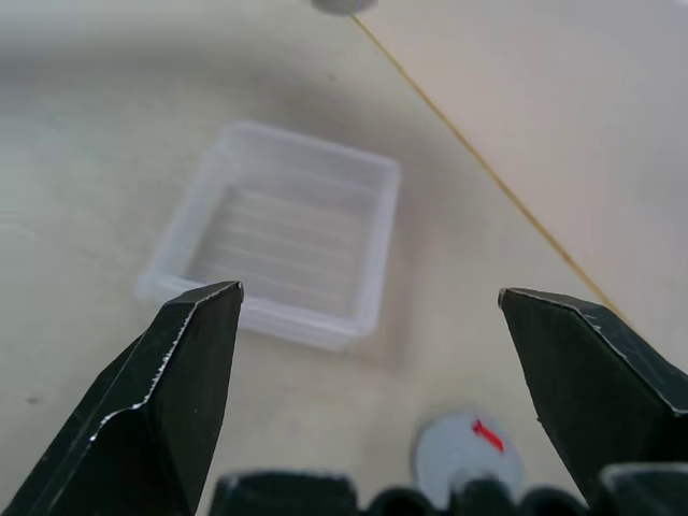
**Question:** How far does the camera sit from the point at <455, 448>?
1) 0.119 m 2) 0.175 m 3) 0.257 m
**Answer:** 2

**Question:** So how far away from us is the grey lid at <466, 452> in this picture?
1) 0.175 m 2) 0.094 m 3) 0.051 m
**Answer:** 1

**Question:** What's the distance to the point at <86, 415> from the camera position?
1) 0.057 m 2) 0.027 m
**Answer:** 1

